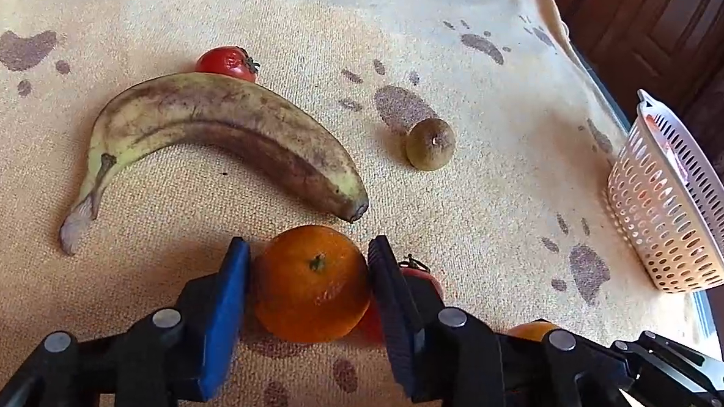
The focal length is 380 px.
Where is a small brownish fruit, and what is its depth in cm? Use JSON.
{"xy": [429, 145], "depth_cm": 18.0}
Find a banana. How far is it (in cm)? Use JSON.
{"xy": [236, 115], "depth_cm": 15.2}
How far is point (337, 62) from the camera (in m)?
0.23
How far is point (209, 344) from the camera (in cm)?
7.3
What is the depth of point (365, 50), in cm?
24.8
